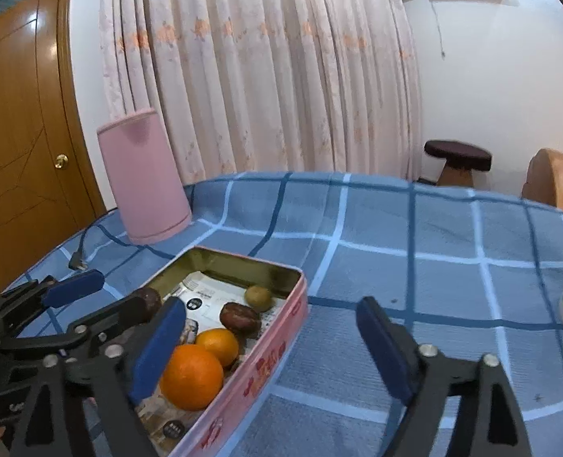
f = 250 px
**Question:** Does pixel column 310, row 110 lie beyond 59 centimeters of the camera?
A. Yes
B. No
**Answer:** A

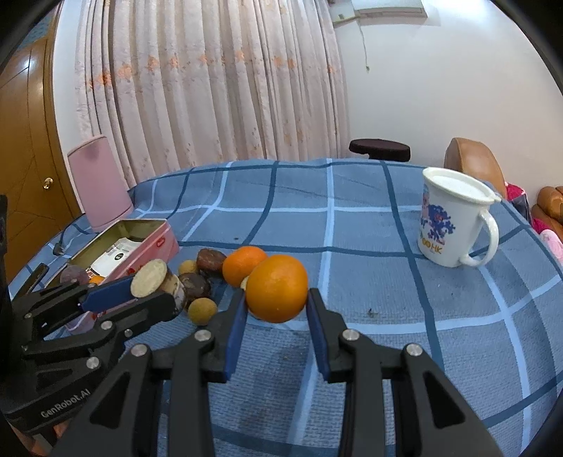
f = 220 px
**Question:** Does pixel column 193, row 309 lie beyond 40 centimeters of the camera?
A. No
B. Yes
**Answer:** A

